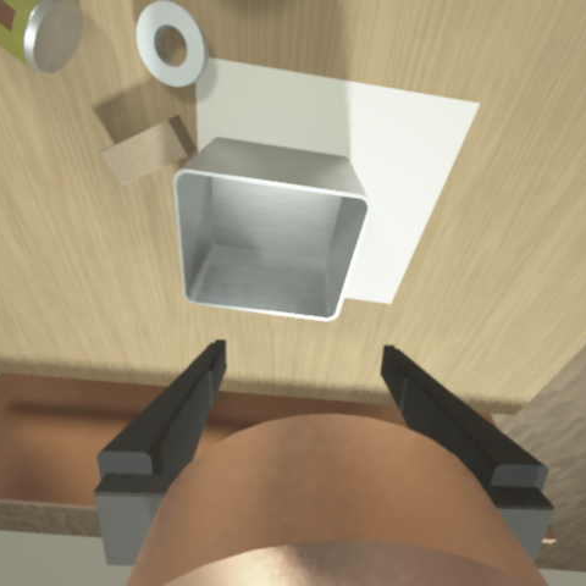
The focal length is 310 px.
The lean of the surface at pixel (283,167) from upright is 0 degrees.
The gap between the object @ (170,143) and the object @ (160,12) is 2.8cm.
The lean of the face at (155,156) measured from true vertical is 90 degrees.
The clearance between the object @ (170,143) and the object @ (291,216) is 1.6cm.
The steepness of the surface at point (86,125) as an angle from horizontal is 0 degrees.
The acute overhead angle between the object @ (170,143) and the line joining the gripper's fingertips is 22 degrees.
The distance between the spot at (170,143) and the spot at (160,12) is 10.8cm.
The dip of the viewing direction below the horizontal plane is 53 degrees.
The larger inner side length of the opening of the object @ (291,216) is 16.7cm.
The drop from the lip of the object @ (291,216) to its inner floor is 13.0cm.
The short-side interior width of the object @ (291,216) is 14.1cm.
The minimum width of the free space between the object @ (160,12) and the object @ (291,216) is 5.5cm.
